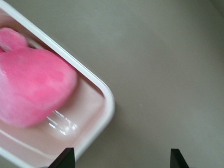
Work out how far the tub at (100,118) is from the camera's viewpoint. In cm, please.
The tub at (100,118) sits about 34.5 centimetres away.
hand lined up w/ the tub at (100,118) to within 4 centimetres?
no
